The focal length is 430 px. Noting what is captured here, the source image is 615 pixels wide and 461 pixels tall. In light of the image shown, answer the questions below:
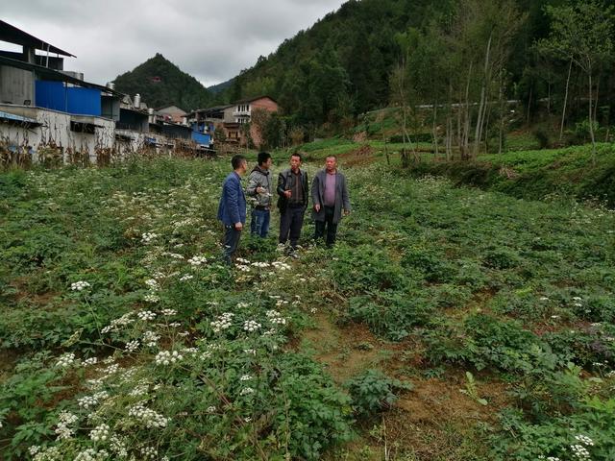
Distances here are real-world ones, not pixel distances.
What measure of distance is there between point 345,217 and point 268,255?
4.69 meters

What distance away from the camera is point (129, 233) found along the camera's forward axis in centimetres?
805

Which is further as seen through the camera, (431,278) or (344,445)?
(431,278)

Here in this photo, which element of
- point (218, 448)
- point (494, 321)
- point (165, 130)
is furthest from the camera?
point (165, 130)

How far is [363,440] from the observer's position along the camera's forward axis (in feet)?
11.7

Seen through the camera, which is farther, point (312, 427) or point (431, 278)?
point (431, 278)

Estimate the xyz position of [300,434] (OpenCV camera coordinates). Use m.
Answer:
(-0.05, 1.53, 3.19)

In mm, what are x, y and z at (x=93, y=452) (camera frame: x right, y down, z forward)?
(-1340, 1395, 2670)

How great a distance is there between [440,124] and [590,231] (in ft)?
101

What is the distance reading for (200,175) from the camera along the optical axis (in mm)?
16719

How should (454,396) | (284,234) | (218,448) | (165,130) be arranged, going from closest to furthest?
(218,448), (454,396), (284,234), (165,130)

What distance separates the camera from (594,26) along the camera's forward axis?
1648cm

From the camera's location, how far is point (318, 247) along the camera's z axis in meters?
8.33

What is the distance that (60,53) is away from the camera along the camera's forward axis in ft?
104

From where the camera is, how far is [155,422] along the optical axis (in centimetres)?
286

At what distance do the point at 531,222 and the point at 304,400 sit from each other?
10.1 metres

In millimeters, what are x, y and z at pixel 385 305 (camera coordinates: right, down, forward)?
(1090, 1050, 5930)

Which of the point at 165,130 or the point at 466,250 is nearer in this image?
the point at 466,250

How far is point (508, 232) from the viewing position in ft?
33.4

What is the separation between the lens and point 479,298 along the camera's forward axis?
664cm

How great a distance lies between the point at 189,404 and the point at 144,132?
163 feet

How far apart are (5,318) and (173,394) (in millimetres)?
2645

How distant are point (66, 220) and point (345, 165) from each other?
30.3m
